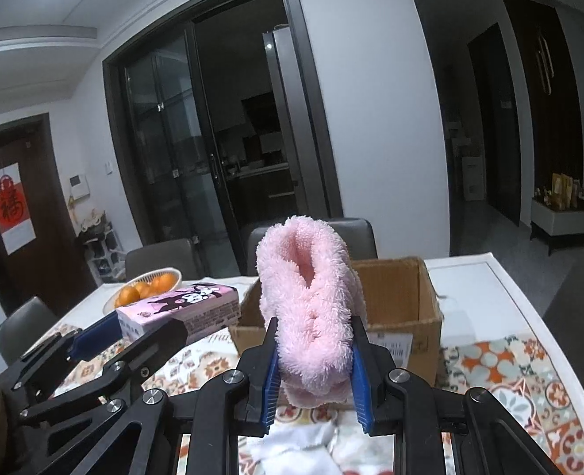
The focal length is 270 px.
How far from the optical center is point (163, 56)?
4.748ft

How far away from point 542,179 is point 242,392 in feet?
8.845

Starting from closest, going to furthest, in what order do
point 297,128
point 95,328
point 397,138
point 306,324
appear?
1. point 306,324
2. point 95,328
3. point 397,138
4. point 297,128

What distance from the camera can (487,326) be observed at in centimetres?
35.3

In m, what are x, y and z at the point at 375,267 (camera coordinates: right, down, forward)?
(0.116, 0.041, 0.364)

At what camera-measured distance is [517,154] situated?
74.42 inches

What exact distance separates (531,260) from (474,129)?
2005mm

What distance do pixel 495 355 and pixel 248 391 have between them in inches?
16.15

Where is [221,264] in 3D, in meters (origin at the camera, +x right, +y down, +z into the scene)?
(-0.525, 0.192, 1.973)

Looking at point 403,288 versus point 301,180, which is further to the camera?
point 301,180

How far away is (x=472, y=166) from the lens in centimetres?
276.0

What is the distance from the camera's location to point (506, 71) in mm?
1622

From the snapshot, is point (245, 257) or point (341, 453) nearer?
point (341, 453)

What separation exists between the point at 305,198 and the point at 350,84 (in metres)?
0.757

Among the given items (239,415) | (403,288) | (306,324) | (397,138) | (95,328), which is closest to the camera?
(239,415)

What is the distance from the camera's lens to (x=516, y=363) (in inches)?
10.36

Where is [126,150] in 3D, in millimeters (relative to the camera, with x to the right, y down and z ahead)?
(-1273, -671, 1733)

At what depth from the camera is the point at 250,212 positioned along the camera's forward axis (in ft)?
12.209

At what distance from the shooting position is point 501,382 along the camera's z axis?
251 millimetres

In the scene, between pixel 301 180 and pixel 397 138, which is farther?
pixel 301 180

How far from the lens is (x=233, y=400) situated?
0.066 m

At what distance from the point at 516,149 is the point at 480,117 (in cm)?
94.1

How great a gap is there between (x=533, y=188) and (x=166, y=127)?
299.0 centimetres
